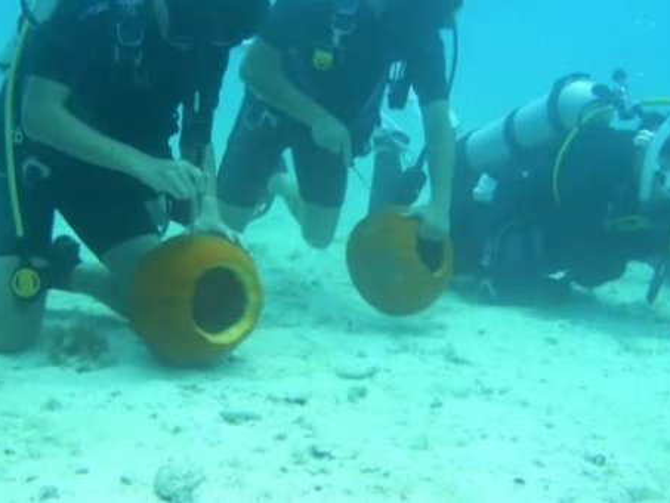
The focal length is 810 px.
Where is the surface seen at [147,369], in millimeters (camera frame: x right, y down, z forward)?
(-1036, 648, 4448)

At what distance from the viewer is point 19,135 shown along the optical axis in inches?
180

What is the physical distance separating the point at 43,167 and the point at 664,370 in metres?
4.05

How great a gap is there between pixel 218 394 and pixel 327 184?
326 centimetres

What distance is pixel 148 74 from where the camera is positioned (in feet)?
14.5

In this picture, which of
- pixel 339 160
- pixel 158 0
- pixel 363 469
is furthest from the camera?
pixel 339 160

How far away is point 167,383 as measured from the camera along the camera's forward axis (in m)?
4.20

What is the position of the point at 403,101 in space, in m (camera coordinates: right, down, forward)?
(0.51, -1.13, 6.13)

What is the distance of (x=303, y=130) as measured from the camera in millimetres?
6605

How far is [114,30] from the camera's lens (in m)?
4.15

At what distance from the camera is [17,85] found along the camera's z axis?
4469 millimetres

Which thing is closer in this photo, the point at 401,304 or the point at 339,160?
the point at 401,304

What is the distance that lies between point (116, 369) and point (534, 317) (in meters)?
3.54

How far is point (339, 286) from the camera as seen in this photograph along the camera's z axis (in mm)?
7324

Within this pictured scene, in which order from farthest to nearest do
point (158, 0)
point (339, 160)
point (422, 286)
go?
point (339, 160), point (422, 286), point (158, 0)

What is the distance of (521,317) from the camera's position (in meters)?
6.52

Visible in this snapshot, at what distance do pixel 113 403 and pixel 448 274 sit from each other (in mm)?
2754

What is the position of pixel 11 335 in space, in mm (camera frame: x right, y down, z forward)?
(-1853, 478, 4596)

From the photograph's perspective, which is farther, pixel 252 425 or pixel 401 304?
pixel 401 304

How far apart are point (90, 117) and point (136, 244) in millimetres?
904

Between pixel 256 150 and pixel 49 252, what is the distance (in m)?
2.39

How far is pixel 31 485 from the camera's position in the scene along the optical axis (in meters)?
2.93

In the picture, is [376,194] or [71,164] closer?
[71,164]
